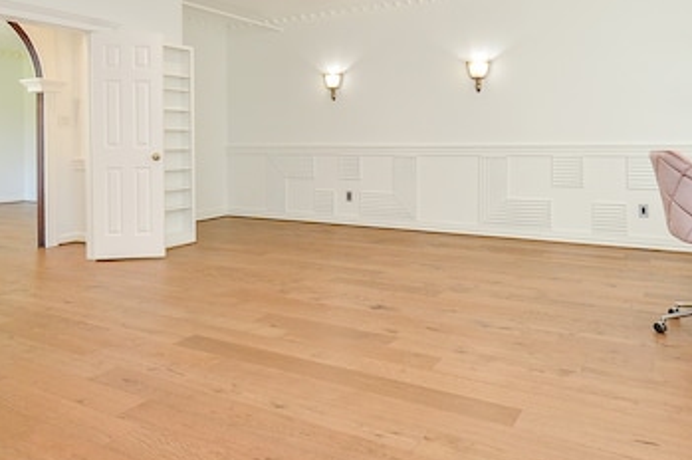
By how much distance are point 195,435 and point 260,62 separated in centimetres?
626

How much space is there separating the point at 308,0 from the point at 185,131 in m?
2.18

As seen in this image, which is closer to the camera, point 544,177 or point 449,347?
point 449,347

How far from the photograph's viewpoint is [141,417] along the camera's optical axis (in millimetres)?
2242

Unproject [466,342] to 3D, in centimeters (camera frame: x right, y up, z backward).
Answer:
(65, -58, -295)

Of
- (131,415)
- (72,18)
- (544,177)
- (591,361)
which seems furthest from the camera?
(544,177)

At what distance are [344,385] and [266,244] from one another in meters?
3.51

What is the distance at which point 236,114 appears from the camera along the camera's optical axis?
7.82m

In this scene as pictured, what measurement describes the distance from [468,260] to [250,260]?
1.98m

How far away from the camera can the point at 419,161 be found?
21.1 feet

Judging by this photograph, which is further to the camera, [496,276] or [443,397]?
[496,276]

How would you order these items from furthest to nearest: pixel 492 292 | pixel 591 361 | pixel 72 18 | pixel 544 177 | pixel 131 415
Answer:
pixel 544 177 → pixel 72 18 → pixel 492 292 → pixel 591 361 → pixel 131 415

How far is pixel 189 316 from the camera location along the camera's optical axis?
3501 millimetres

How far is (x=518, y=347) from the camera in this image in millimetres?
2855

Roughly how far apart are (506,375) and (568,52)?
4.09 m

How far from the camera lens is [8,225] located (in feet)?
24.4

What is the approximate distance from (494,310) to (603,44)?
11.0ft

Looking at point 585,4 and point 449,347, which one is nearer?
point 449,347

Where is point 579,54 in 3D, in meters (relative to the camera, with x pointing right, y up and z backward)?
(2.41, 1.81, -5.32)

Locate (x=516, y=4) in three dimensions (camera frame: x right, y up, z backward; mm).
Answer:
(1852, 2441, -5566)

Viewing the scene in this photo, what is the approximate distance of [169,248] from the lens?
5.76 meters

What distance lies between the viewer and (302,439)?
81.1 inches

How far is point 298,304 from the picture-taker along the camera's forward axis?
3.70 m
